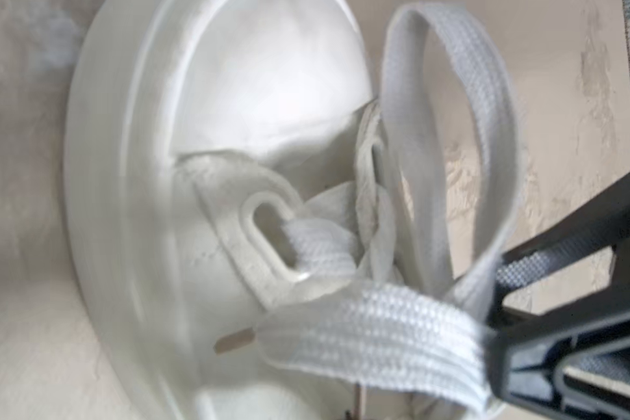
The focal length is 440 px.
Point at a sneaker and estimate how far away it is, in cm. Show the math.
Location: (259, 186)
Edge pixels: (80, 282), (496, 265)
Span in pixels = √((496 − 80)² + (282 − 265)²) = 416 px
Actual span ≈ 10.9 cm
Distance = focal length × actual span / span in pixels = 440 × 10.9 / 416 = 11.5 cm
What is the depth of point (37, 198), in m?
0.117
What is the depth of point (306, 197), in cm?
11.7
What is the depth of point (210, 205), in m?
0.103
